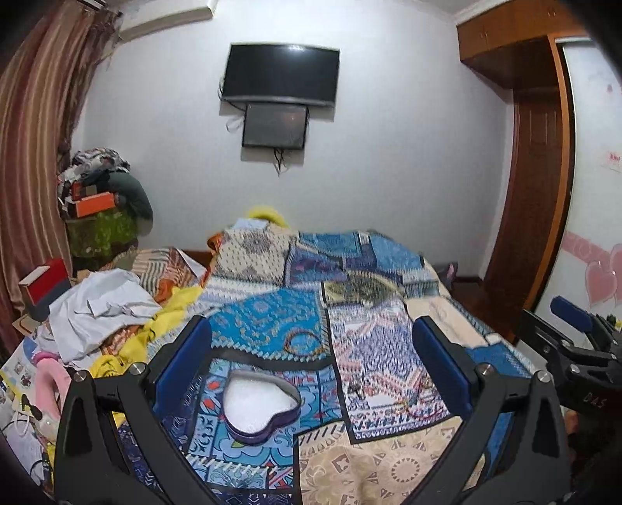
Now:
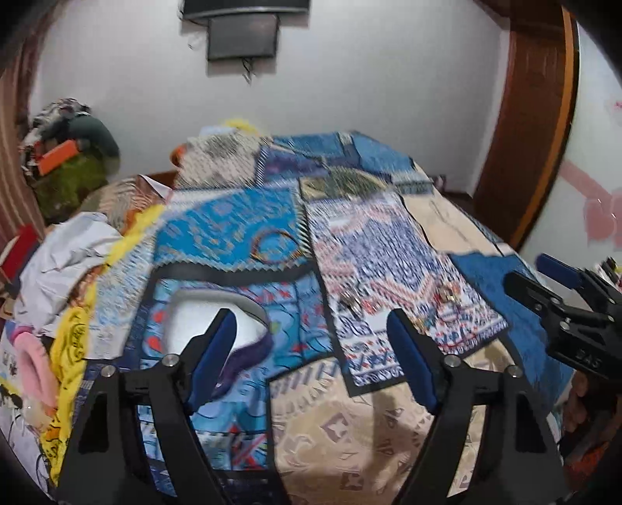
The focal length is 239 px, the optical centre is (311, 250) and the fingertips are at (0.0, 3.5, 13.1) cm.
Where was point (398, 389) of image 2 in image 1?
[383, 441]
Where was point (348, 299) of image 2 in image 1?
[355, 385]
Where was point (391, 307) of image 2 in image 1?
[385, 391]
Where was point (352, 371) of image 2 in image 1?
[354, 430]
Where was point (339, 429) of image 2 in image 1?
[343, 464]
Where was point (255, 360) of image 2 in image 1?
[287, 422]
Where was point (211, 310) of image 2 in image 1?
[256, 386]
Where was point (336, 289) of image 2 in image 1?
[347, 378]
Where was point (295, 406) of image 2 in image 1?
[315, 449]
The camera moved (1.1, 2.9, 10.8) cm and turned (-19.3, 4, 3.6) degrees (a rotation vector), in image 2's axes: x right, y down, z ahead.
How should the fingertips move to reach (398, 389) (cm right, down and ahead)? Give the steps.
Same point in image 1: (383, 441)
Lens distortion: too large to triangulate
Depth ≈ 14.0 cm
Right of the camera ≈ 6.1 cm
Down from the camera ≈ 9.8 cm
From the fingertips = (right, down, depth) - fingertips = (6.1, 9.8, 14.0) - (0.0, 3.5, 13.1) = (6.1, 6.3, 0.9) cm
Would closing now pinch that exact spot? no
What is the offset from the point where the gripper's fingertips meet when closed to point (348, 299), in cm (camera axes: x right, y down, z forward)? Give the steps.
Same point in image 1: (355, 385)
Lens distortion: too large to triangulate
Depth ≈ 21.3 cm
Right of the camera = (x - centre x) · depth / focal length = (348 - 311) · 21.3 / 239 = 3.3 cm
Down from the camera = (y - centre y) · depth / focal length = (299 - 250) · 21.3 / 239 = 4.4 cm
From the fingertips = (right, down, depth) - fingertips = (3.3, 4.4, 21.3) - (0.0, 3.5, 13.1) = (3.3, 0.9, 8.2) cm
Would closing now pinch that exact spot? no
